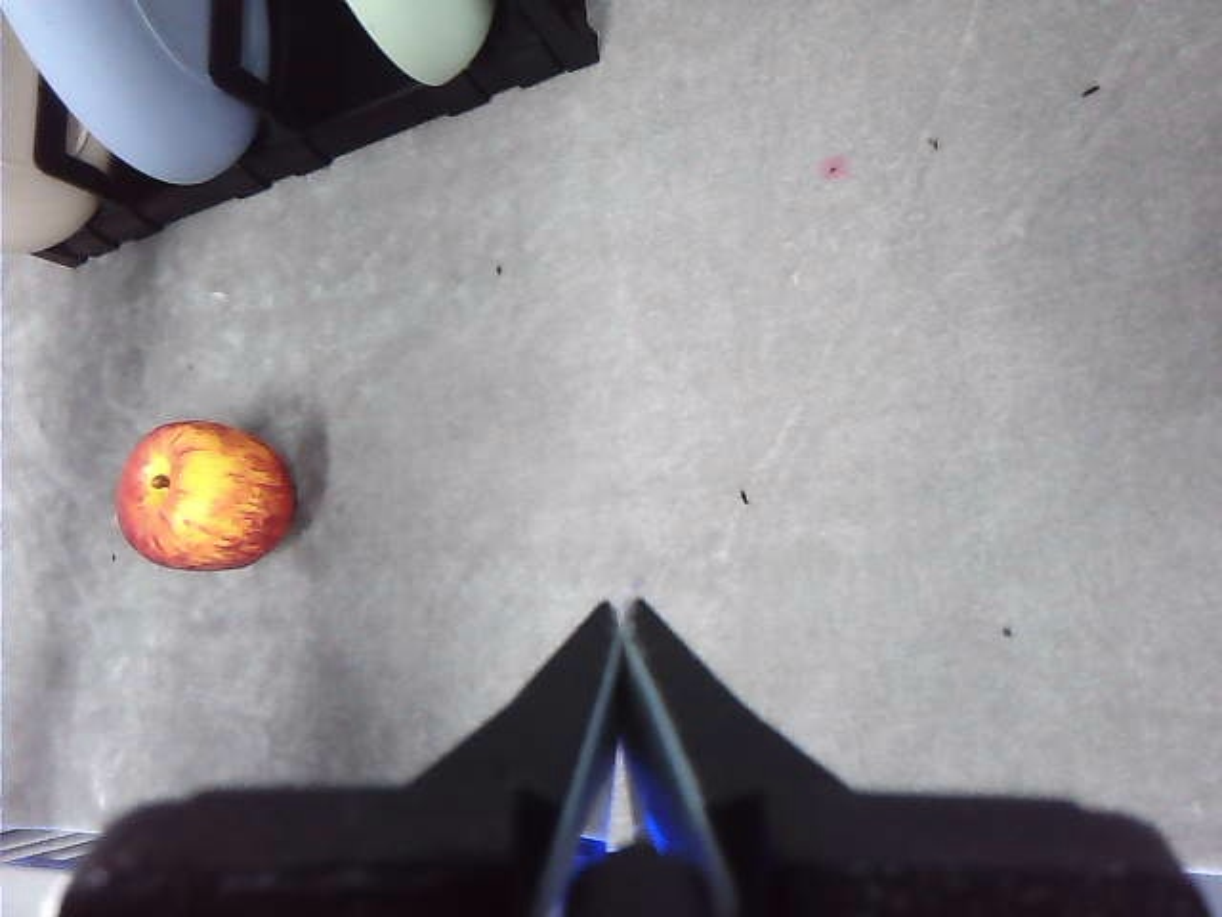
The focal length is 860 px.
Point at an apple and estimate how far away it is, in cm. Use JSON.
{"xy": [205, 497], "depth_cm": 39.3}
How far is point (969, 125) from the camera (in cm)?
31.4
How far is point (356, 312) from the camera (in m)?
0.443
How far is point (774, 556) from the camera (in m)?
0.326
